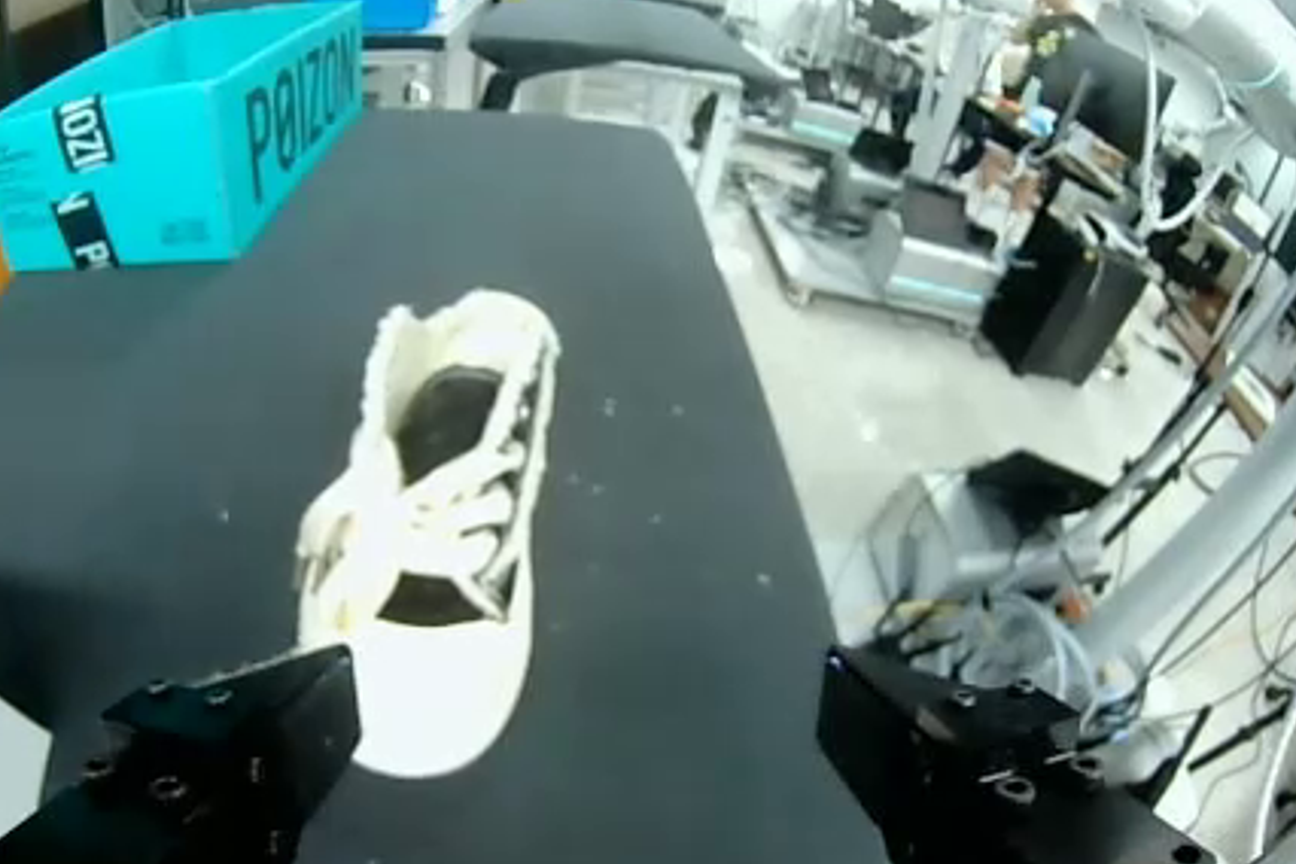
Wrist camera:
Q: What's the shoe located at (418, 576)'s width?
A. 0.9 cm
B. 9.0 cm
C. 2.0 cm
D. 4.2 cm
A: B
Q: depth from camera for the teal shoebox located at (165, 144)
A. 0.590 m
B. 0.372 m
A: B
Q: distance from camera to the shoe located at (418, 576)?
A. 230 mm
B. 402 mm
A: A
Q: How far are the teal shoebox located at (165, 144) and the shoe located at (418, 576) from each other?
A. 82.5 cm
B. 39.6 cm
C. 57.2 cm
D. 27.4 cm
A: B
